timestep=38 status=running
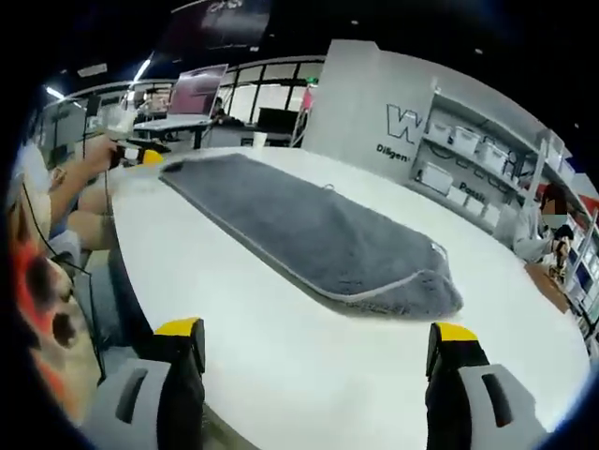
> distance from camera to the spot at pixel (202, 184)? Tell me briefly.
Somewhere near 37.2 centimetres.
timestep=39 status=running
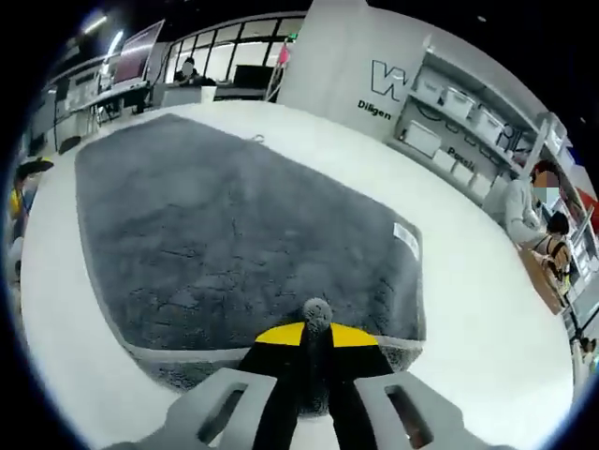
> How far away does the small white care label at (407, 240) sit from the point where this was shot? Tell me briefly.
Somewhere near 22.0 centimetres.
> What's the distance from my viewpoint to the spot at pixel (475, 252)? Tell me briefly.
32.0 centimetres.
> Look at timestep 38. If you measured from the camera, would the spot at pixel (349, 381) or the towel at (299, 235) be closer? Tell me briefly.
The spot at pixel (349, 381) is in front.
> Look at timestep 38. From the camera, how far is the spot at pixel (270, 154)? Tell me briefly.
Depth: 85.3 centimetres.
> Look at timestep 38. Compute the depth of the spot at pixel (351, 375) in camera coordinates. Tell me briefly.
Around 13.2 centimetres.
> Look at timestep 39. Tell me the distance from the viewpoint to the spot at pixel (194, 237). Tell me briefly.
Looks like 14.8 centimetres.
